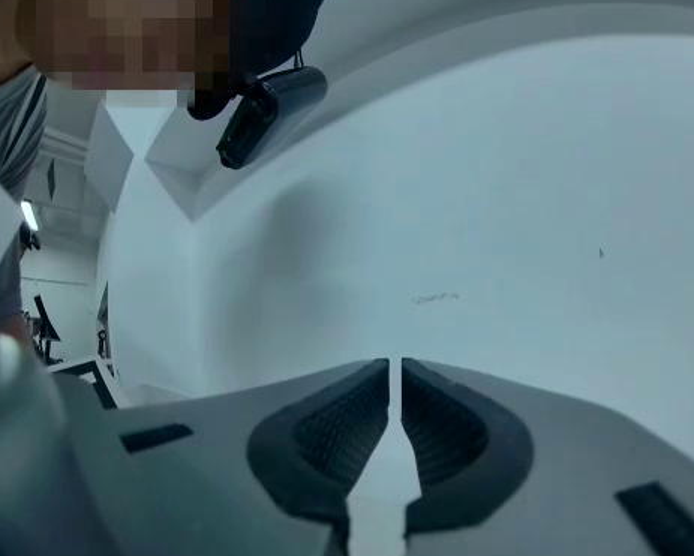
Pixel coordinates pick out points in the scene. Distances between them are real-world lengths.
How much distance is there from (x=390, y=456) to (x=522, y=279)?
0.819ft

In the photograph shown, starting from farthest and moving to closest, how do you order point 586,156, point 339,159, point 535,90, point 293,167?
point 293,167, point 339,159, point 535,90, point 586,156

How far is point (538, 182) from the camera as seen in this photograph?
159mm

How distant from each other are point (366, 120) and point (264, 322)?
0.348 m

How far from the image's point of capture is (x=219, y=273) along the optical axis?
0.466 meters

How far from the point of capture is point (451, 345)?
0.210 m

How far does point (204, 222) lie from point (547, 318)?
2.218 ft

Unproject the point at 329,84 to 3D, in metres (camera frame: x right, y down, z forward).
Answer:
(-0.047, -0.338, 0.323)

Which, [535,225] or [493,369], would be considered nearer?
[535,225]

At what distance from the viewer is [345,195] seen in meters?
0.289

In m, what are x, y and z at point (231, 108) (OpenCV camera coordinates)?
(-0.257, -0.339, 0.387)

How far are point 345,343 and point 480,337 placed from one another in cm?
15.9

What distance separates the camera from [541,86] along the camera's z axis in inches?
5.67

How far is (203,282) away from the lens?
20.22 inches

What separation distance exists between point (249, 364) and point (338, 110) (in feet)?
1.502

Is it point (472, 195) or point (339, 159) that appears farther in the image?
point (339, 159)

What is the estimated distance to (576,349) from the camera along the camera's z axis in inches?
5.55

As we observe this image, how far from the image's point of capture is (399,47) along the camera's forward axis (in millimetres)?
248

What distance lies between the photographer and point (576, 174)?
0.136 m

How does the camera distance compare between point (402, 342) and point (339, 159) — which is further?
point (339, 159)

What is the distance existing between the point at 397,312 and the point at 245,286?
0.290 m

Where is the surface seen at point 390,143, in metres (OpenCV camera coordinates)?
(0.050, -0.172, 0.254)

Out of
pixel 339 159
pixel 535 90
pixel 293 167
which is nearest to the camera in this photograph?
pixel 535 90
